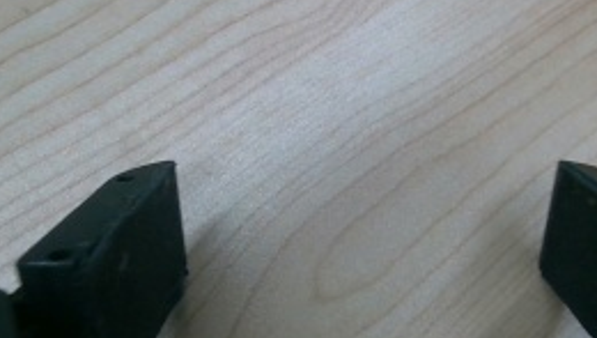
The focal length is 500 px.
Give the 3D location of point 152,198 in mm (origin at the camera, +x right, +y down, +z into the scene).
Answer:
(-23, 5, 82)

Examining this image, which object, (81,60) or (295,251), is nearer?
(295,251)

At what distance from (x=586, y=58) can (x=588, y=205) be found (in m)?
0.058

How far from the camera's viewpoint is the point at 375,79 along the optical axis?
0.122m

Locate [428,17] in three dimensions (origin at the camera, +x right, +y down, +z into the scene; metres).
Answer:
(0.033, -0.039, 0.129)

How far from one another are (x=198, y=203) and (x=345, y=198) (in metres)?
0.033

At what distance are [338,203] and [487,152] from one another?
0.036m

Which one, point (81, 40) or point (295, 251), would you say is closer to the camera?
point (295, 251)

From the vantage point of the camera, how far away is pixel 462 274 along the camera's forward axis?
0.103 metres

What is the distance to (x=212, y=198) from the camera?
0.113 m

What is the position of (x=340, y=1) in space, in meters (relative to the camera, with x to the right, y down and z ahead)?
(0.011, -0.043, 0.133)

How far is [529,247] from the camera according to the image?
105 mm

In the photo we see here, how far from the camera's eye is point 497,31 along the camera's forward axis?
0.413 feet

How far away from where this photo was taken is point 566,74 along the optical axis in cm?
12.0

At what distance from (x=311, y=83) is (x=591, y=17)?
75mm

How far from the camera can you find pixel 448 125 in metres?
0.116

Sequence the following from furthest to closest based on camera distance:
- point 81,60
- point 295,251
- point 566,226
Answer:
point 81,60, point 295,251, point 566,226

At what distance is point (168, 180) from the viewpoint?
0.090m

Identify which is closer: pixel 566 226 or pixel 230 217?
pixel 566 226

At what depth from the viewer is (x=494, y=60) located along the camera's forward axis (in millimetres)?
123

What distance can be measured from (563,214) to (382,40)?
0.063m

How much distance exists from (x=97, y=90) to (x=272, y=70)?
4.2 cm

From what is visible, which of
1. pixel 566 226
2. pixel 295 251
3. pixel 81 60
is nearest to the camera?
pixel 566 226
